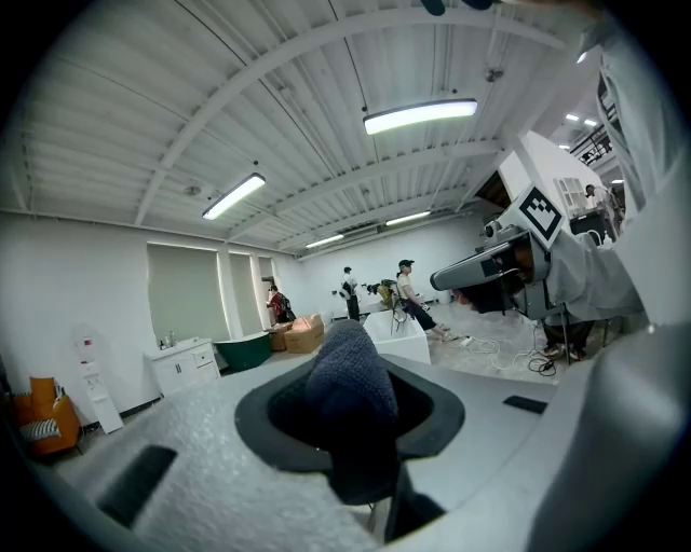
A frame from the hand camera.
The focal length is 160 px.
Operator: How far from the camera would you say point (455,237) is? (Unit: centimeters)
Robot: approximately 428.6 centimeters
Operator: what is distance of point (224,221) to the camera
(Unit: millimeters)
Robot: approximately 2669 millimeters
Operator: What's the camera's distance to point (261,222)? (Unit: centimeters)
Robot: approximately 284.4 centimeters
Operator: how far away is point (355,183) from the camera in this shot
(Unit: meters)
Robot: approximately 2.302 meters
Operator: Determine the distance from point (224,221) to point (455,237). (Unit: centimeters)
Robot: approximately 590.1 centimeters
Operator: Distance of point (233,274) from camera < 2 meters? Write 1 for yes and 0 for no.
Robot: 0
